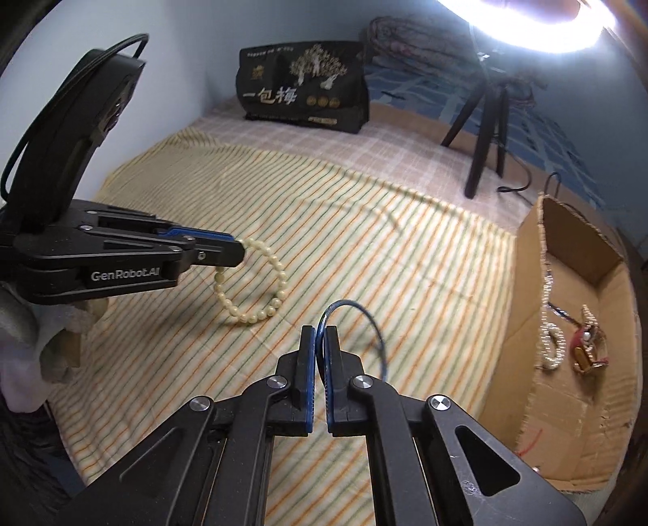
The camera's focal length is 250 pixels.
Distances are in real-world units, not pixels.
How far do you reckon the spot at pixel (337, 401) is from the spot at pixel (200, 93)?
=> approx. 60.7 centimeters
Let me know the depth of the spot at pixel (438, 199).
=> approx. 24.2 centimeters
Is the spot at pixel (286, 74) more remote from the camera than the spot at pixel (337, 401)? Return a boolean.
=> true
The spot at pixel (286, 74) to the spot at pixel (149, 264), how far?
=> approx. 39.2 centimeters
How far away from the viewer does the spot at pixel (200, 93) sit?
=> approx. 40.5 centimeters
